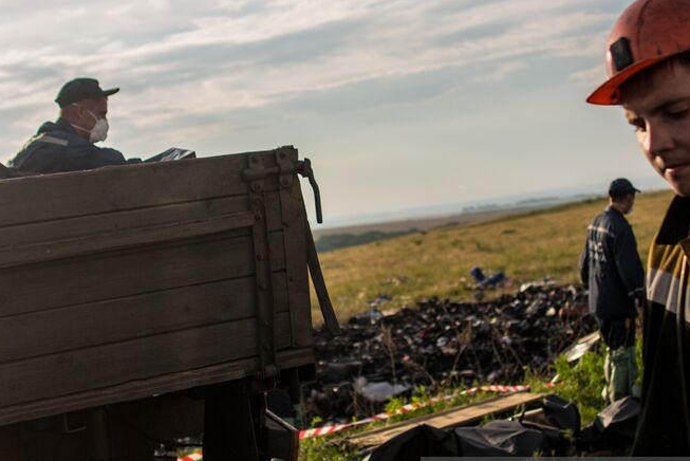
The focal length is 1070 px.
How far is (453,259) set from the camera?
1577 inches

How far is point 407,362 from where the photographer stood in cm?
1287

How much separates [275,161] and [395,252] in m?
48.4

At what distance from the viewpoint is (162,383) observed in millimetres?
4676

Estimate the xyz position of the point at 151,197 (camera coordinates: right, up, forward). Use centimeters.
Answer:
(-82, 14, 465)

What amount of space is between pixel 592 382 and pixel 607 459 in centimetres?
231

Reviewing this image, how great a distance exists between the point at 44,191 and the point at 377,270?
3564cm

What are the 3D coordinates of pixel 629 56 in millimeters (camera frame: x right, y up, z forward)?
(562, 344, 2073)

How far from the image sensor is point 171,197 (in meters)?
4.68

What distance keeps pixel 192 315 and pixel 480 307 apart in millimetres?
14350

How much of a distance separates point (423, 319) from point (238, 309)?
13.3 meters

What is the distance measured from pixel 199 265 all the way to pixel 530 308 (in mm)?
13134

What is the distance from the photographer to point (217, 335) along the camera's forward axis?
189 inches

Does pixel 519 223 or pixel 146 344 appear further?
pixel 519 223

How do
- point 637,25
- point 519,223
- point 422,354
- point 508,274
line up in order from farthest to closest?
point 519,223
point 508,274
point 422,354
point 637,25

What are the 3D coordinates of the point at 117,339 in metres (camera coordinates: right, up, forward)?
(-0.96, -0.46, 4.63)

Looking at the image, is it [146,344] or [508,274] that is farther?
[508,274]

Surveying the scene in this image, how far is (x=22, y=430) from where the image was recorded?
15.9 feet

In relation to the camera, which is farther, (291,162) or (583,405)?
(583,405)

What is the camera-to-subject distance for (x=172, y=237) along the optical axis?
464 centimetres

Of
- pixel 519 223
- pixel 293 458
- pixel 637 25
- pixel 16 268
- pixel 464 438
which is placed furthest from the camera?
pixel 519 223

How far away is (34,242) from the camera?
4.42 metres

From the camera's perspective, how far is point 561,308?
638 inches
